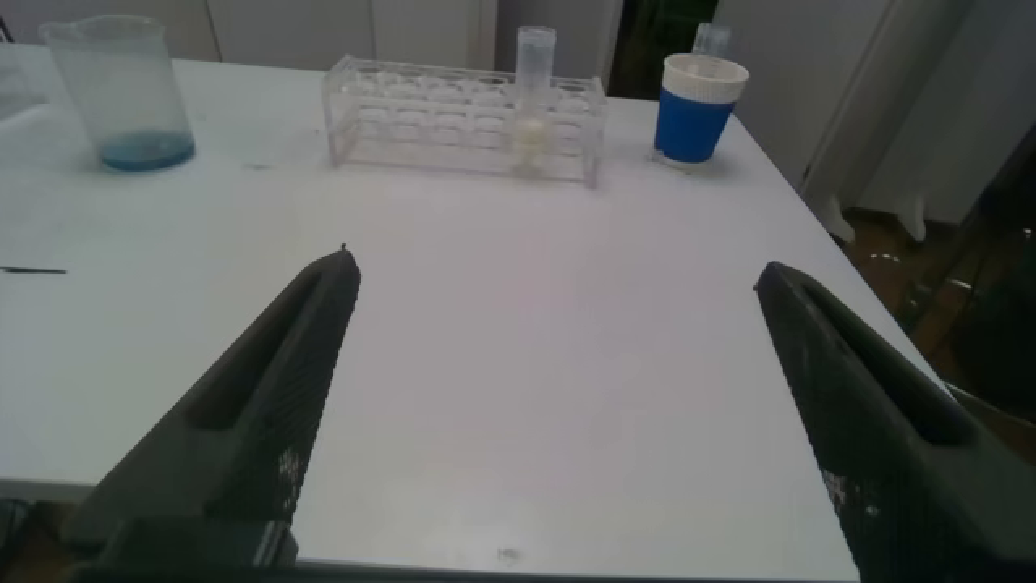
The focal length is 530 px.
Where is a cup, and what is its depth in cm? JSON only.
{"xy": [703, 80], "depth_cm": 45.5}
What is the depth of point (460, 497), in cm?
24.1
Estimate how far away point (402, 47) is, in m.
1.196
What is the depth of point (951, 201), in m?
1.774
